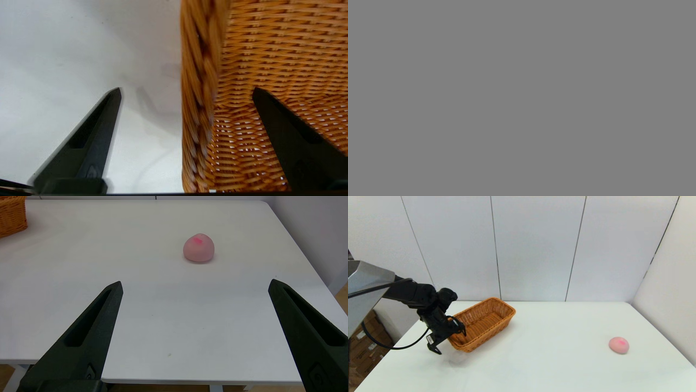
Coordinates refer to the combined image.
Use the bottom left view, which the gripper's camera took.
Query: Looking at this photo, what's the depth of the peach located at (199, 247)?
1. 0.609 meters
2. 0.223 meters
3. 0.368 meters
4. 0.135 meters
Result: 3
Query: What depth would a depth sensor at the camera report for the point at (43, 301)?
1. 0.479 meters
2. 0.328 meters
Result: 2
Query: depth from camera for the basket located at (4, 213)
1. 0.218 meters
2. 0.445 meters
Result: 2
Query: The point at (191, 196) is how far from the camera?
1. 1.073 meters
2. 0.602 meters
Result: 2
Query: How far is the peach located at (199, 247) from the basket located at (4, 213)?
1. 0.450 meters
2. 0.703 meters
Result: 1
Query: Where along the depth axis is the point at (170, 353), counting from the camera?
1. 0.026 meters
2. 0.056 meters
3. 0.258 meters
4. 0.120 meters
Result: 3
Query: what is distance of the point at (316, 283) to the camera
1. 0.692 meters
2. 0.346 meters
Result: 2
